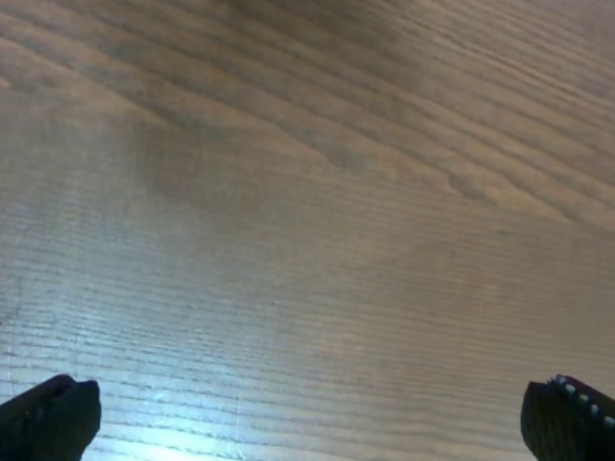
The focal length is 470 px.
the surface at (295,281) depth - 270 mm
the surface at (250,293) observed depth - 263 mm
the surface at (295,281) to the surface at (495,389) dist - 162 mm
